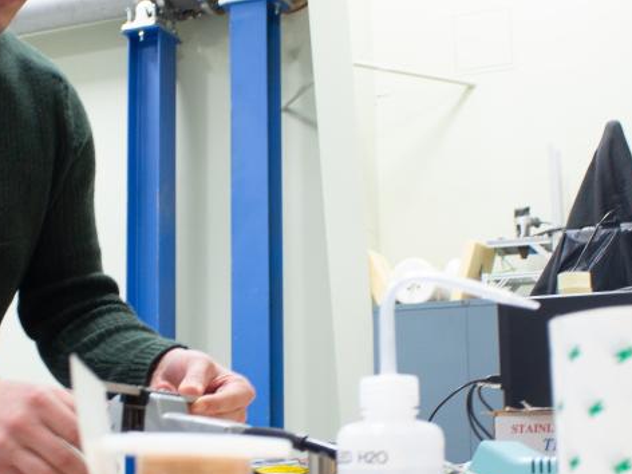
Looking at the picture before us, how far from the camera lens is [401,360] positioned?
8.89 feet

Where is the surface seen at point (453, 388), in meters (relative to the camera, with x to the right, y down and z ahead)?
(0.32, 0.36, 2.62)

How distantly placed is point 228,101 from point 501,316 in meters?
2.29

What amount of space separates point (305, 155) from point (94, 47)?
94 cm

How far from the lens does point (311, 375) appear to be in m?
3.68

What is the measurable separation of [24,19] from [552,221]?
75.0 inches

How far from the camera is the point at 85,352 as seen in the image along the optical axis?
4.17ft

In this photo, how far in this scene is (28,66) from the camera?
1.43m

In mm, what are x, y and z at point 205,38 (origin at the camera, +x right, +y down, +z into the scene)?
(-400, -718, 3961)

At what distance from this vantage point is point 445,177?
365cm

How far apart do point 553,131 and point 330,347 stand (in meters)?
0.99

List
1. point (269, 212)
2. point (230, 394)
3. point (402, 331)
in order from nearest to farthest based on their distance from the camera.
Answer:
point (230, 394)
point (402, 331)
point (269, 212)

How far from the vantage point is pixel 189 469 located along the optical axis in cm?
46

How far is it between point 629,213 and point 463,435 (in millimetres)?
641

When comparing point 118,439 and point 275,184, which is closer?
point 118,439

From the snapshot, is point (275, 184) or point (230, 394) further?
point (275, 184)

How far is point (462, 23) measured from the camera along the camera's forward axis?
3721mm

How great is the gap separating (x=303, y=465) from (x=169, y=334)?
6.38 feet

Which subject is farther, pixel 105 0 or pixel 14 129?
pixel 105 0

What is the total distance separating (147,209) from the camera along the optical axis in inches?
146

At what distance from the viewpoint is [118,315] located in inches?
52.7

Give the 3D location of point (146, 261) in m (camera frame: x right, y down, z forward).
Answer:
(-0.57, 0.08, 3.68)

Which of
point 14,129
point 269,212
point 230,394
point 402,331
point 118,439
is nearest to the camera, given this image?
point 118,439
